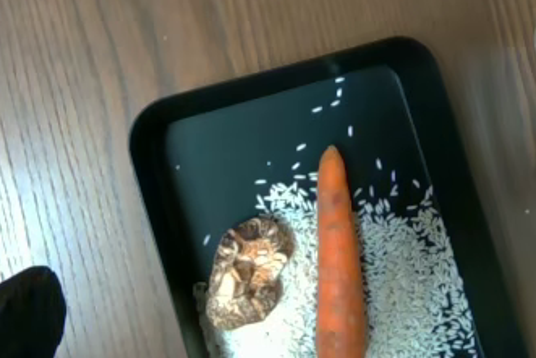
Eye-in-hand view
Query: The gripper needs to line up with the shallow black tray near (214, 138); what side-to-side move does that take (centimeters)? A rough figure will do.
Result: Left: 6 centimeters.
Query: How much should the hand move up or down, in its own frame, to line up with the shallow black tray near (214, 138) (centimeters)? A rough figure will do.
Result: Down: 9 centimeters.
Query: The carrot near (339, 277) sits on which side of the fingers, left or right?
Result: Right.
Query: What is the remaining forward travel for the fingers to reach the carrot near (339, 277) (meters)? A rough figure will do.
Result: Roughly 0.16 meters.
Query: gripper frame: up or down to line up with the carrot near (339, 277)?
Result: Down.
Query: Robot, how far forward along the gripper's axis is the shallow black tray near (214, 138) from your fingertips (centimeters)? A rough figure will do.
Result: Roughly 21 centimeters.
